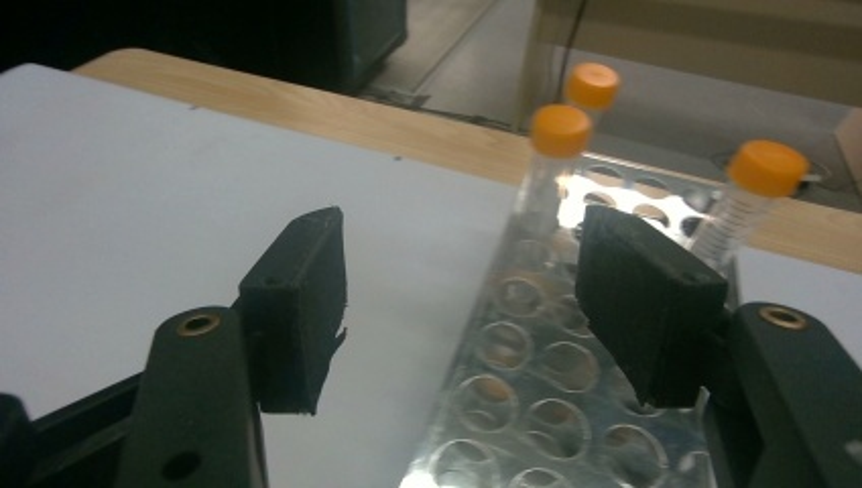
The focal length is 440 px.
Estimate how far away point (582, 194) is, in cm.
21.9
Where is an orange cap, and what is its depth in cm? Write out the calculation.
Position in the image: (767, 167)
Edges: (755, 192), (779, 144)
Size in pixels = sqrt((779 - 755)^2 + (192 - 144)^2) = 54 px
Real size ≈ 1.9 cm
Distance from the camera = focal length * real size / size in pixels = 440 * 1.9 / 54 = 15.5 cm
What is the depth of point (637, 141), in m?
1.64
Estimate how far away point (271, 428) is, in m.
0.21
